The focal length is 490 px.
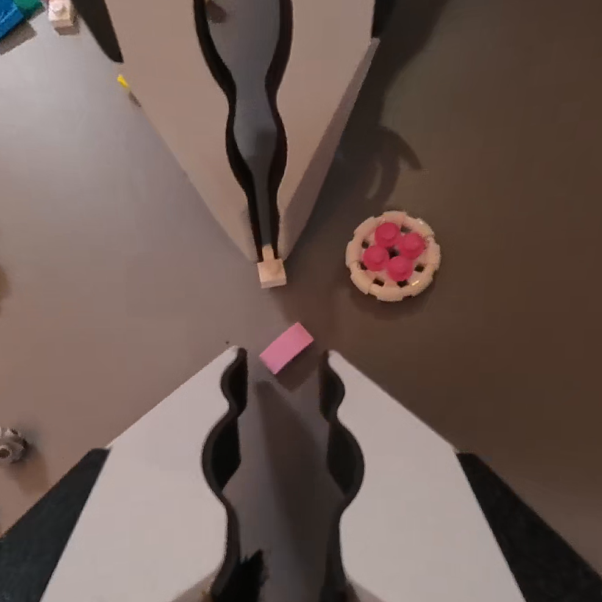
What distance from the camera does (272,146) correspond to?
184 millimetres

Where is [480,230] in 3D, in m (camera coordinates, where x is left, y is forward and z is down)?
(-0.057, 0.169, -0.020)

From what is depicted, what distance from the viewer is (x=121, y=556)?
6.6cm

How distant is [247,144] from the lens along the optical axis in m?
0.185

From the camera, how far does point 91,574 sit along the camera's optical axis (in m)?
0.063

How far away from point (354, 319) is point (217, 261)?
5.0cm

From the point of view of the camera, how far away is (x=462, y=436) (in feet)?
0.482

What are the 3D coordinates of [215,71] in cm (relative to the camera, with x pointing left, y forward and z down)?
(2.1, 12.9, -5.2)

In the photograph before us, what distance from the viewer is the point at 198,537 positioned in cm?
7.0

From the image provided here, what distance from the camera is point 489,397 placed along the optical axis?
0.151 metres

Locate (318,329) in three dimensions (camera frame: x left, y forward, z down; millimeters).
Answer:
(-5, 161, 10)

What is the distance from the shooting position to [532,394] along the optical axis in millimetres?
150

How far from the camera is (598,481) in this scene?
0.460 feet
